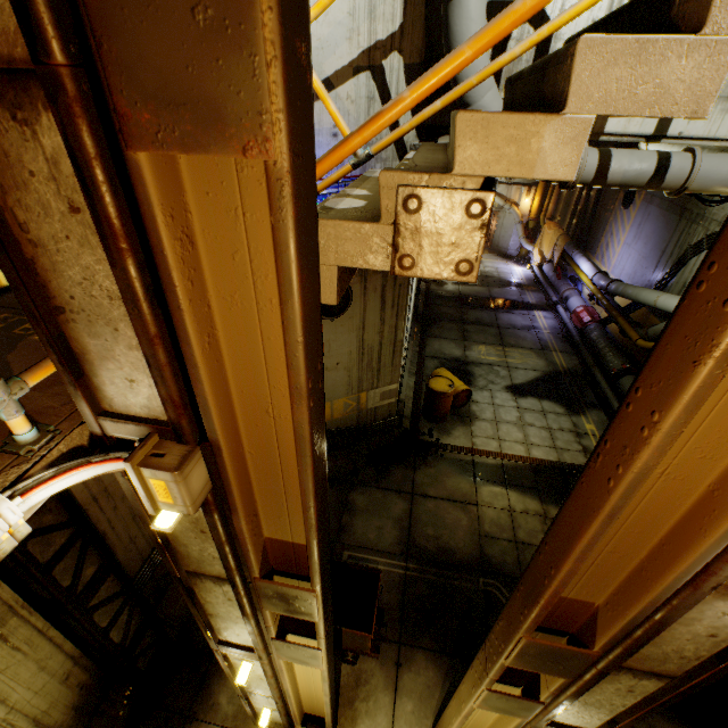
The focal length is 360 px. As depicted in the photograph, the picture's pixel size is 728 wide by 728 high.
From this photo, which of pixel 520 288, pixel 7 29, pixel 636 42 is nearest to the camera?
pixel 7 29

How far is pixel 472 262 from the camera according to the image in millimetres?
1827

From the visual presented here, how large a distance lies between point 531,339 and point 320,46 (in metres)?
12.8

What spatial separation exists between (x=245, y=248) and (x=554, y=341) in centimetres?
1562

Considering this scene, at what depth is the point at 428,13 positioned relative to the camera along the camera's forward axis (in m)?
4.99

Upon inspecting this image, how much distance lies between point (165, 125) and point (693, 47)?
5.93 feet

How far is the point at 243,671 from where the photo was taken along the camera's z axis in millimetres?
3738

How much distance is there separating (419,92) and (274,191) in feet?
3.34

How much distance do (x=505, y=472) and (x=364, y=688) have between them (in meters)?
5.55

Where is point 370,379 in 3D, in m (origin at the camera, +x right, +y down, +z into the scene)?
(0.14, 0.35, 8.29)

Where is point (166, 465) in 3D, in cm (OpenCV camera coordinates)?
(-91, 47, 169)

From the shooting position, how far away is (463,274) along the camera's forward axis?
1.87 m

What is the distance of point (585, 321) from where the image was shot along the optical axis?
14711 millimetres

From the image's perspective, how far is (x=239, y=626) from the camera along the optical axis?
3.28 m

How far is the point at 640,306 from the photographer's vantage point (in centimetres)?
1309

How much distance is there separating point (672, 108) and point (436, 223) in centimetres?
96

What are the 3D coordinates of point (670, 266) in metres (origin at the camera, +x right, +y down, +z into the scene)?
(10.03, -3.18, 11.91)

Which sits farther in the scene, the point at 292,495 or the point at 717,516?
the point at 292,495

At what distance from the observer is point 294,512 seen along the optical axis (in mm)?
2236

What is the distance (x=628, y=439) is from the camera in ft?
4.60

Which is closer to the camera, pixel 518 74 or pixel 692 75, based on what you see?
pixel 692 75

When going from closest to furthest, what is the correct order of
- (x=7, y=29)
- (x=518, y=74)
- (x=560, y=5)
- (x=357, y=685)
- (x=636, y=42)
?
(x=7, y=29) < (x=636, y=42) < (x=518, y=74) < (x=560, y=5) < (x=357, y=685)
